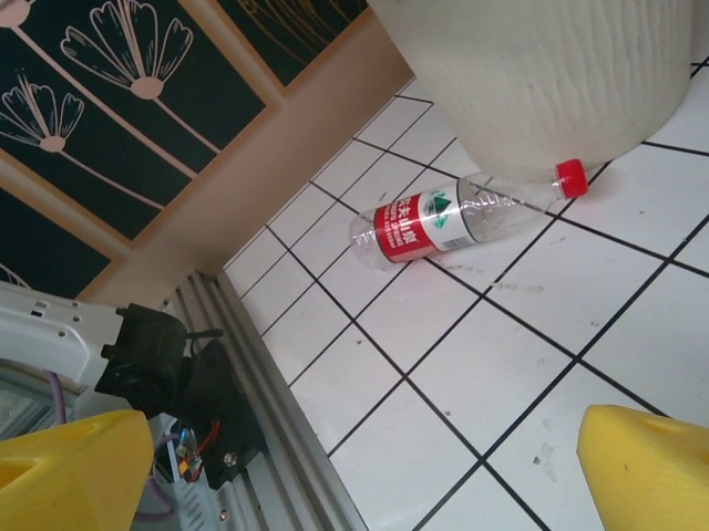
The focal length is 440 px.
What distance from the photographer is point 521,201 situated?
16.01 inches

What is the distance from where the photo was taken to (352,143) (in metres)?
0.705

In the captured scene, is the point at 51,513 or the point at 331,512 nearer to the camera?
the point at 51,513

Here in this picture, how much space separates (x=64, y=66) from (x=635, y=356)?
70.7cm

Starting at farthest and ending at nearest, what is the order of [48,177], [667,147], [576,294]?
[48,177] > [667,147] > [576,294]

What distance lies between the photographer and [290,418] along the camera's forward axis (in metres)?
0.436

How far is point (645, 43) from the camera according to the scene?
0.326 meters

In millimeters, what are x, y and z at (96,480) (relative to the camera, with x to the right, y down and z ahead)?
(-45, 37, 75)

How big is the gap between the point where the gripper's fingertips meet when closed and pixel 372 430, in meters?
0.301

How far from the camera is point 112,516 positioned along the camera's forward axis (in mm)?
80

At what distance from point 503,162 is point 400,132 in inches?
9.47

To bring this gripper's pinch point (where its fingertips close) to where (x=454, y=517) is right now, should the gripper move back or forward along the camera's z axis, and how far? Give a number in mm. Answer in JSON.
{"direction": "forward", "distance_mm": 206}

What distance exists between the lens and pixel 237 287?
25.40 inches

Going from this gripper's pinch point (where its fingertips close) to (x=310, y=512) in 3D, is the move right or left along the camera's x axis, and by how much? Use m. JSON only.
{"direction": "left", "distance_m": 0.038}

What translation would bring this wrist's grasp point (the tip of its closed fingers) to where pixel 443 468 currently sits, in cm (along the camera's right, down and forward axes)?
(6.4, 11.3, 22.9)

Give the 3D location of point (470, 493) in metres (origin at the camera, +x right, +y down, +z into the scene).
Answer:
(0.081, 0.156, 0.302)

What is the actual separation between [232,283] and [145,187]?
0.659 feet

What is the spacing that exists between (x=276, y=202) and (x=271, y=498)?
47.6 centimetres

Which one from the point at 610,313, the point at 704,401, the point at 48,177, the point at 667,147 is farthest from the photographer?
the point at 48,177

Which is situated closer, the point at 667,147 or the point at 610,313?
the point at 610,313

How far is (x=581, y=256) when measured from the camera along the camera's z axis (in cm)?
36.0

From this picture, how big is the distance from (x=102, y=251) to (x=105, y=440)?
694 millimetres

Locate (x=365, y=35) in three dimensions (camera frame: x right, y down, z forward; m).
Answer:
(0.018, -0.396, 0.734)

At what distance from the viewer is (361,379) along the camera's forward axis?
0.415 m

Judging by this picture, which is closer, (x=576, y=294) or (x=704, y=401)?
(x=704, y=401)

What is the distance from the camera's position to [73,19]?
55.0cm

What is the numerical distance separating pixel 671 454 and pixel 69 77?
0.716m
